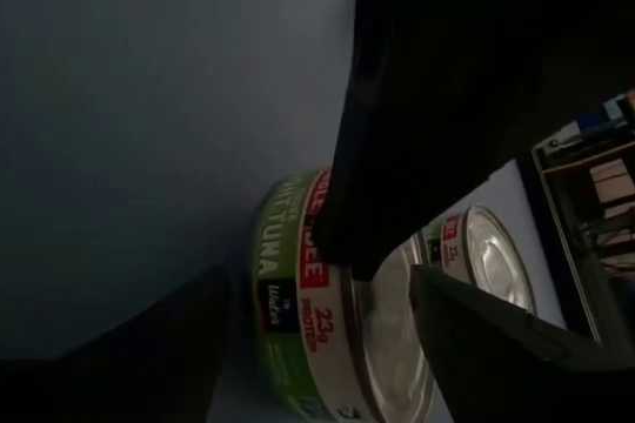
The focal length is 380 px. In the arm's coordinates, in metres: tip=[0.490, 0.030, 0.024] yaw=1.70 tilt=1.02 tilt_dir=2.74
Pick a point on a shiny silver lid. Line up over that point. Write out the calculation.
Shiny silver lid: at (394, 333)
Spot straight below the gripper: (255, 300)
Offset right in the image: about 0.018 m
Offset up in the image: about -0.014 m
Image right, in the arm's axes = (cos(yaw), sin(yaw)) = (cos(1.70), sin(1.70)) = (-0.129, 0.992)
Image up, in the arm's axes = (-sin(yaw), cos(yaw)) = (-0.992, -0.129)
Move = offset right * image right + offset up * image up = 0.018 * (-0.129, 0.992) + (-0.014) * (-0.992, -0.129) = (0.012, 0.020) m
Target = tip + move = (0.490, 0.030) + (0.012, 0.020) = (0.502, 0.050) m
Distance to move = sqrt(0.012^2 + 0.020^2) = 0.023 m
Lined up before moving (within 0.02 m)? 0.023 >= 0.02, so no
